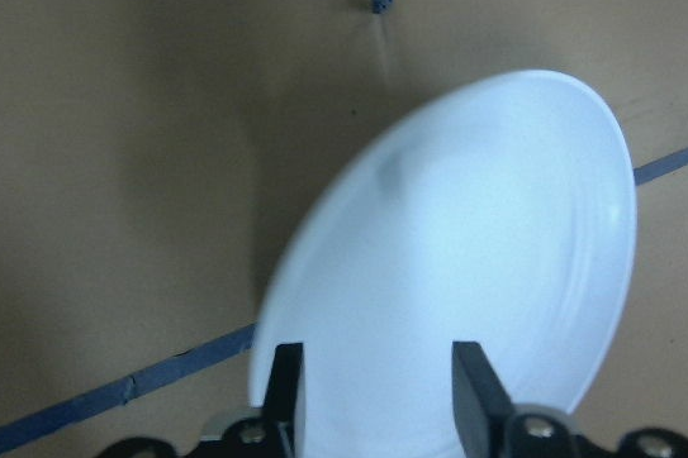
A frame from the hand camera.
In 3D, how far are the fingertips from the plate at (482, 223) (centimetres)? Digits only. 13.0
